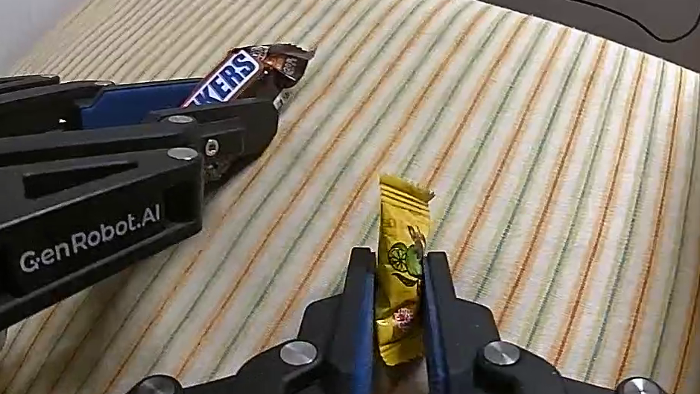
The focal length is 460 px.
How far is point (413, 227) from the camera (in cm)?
11.8
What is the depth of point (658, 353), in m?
0.106
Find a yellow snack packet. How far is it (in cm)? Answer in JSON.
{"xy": [403, 200], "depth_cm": 12.1}
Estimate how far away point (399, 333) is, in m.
0.107
